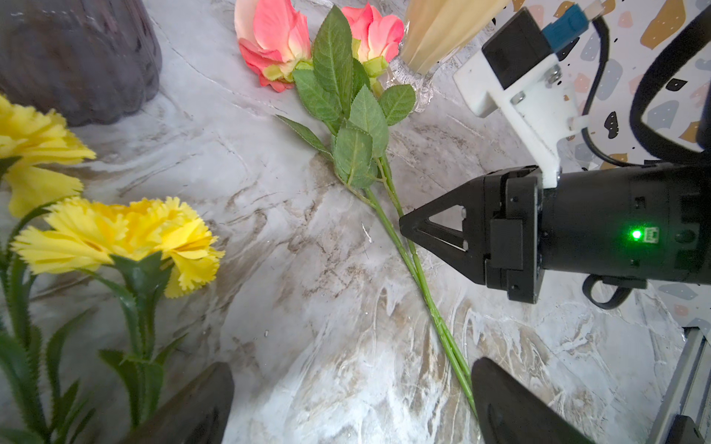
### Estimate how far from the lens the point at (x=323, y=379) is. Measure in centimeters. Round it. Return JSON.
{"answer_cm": 17}

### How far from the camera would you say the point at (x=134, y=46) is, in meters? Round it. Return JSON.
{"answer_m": 0.15}

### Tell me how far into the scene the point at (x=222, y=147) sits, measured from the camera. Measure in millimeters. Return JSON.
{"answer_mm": 194}

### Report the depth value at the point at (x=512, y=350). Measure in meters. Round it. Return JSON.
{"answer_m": 0.24}

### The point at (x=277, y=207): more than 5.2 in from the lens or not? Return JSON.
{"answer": true}

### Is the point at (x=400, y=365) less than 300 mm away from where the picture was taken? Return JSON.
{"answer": true}

